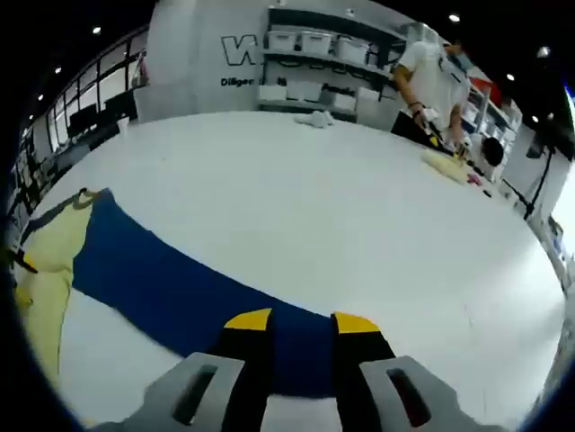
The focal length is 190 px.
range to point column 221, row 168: 30.5 centimeters
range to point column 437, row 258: 20.7 centimeters
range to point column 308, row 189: 28.5 centimeters
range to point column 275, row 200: 25.3 centimeters
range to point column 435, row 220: 27.8 centimeters
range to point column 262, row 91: 151.9 centimeters
